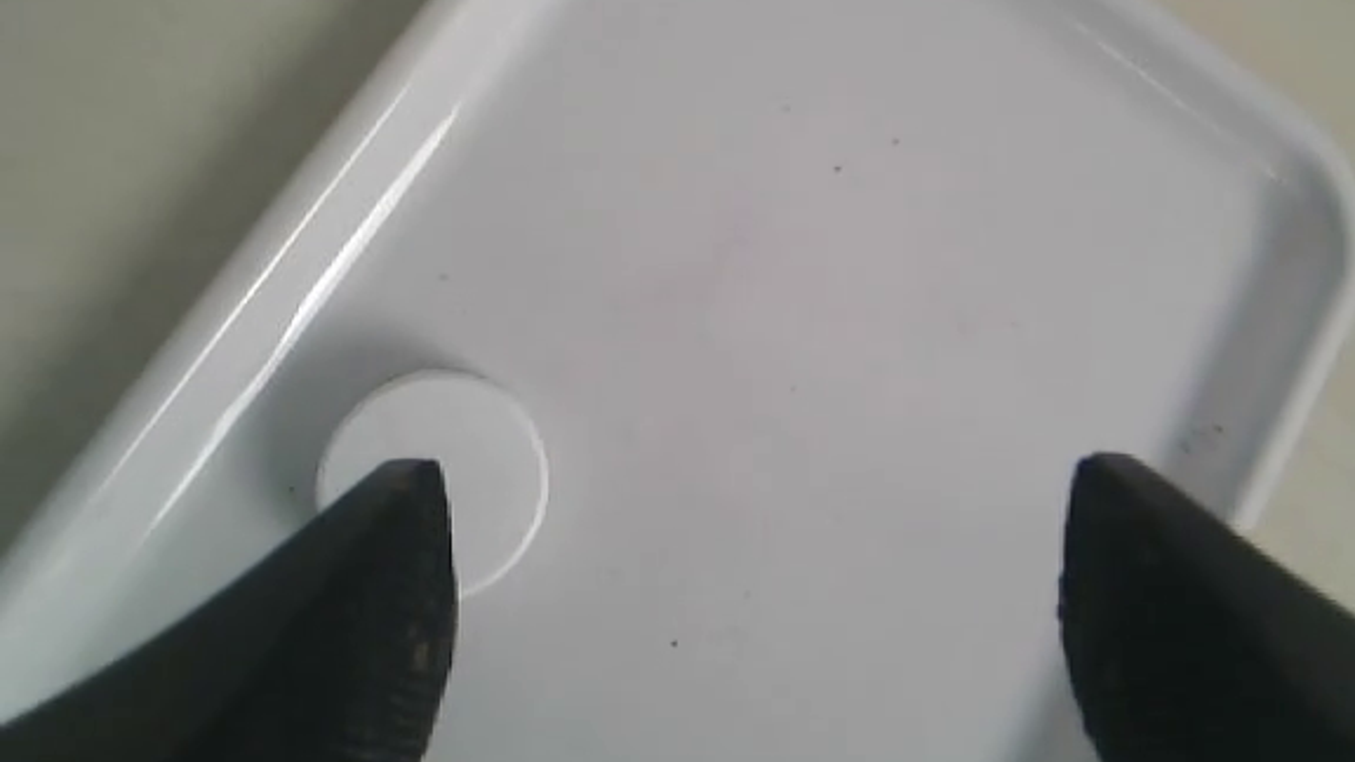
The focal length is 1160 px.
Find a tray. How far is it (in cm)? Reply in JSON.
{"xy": [833, 208], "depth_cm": 23.9}
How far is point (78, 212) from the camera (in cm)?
20.7
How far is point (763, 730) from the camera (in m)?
0.222
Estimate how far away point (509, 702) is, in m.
0.212
